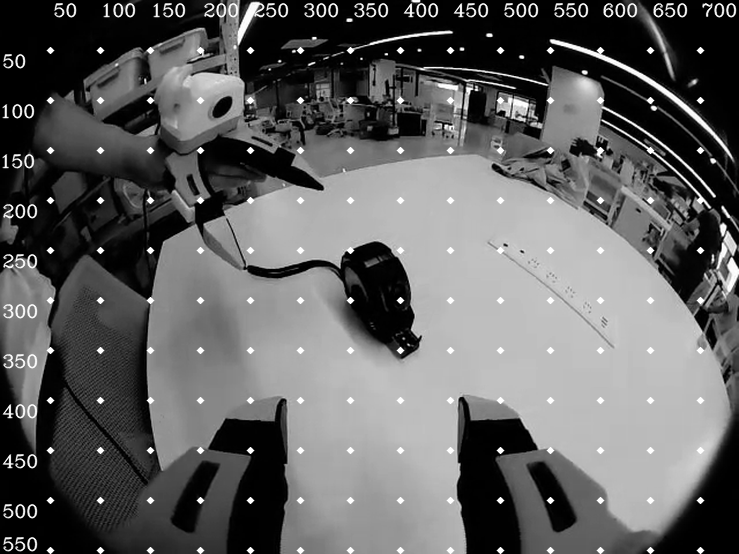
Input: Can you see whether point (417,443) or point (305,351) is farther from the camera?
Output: Probably point (305,351).
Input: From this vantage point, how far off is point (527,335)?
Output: It's roughly 26.0 cm from the lens.
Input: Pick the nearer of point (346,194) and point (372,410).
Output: Point (372,410) is the nearer one.
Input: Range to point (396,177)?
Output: Depth: 61.4 cm.
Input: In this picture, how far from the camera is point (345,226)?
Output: Close to 42.3 cm.
